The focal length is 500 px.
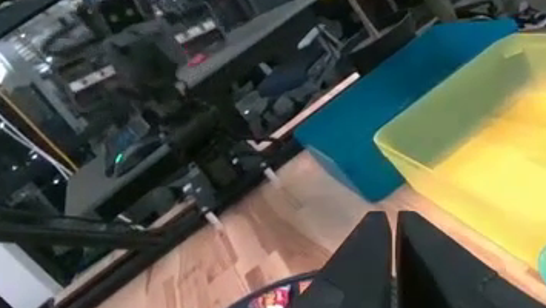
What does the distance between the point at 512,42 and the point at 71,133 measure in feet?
12.312

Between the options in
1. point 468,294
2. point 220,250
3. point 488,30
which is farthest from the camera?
point 220,250

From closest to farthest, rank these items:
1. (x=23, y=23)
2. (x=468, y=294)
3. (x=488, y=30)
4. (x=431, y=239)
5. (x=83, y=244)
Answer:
(x=468, y=294) < (x=431, y=239) < (x=488, y=30) < (x=83, y=244) < (x=23, y=23)

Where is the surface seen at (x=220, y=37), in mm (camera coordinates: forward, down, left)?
(618, -142, 61)

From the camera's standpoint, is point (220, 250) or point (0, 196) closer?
point (220, 250)

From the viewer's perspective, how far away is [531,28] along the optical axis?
268.9 cm

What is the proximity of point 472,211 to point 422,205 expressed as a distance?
107 millimetres

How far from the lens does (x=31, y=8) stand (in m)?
3.653

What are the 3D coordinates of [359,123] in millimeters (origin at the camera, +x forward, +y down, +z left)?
(665, -41, -119)

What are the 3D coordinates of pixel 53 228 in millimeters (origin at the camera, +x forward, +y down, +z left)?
(744, 104, 302)

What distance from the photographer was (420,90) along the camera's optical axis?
671 mm

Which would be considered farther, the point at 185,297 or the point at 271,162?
the point at 271,162

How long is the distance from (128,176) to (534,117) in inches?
34.80

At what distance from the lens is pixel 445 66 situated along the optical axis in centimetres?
67.1

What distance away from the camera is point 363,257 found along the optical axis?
0.079m

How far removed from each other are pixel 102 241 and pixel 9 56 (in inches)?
134.55

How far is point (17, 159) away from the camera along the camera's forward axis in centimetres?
382.6

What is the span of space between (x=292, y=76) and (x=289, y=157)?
2.797m

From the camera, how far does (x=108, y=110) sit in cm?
58.9

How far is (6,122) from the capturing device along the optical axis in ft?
12.328

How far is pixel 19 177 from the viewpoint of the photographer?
3.851 m

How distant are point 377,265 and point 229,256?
1.861 ft

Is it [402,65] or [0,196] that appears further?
[0,196]
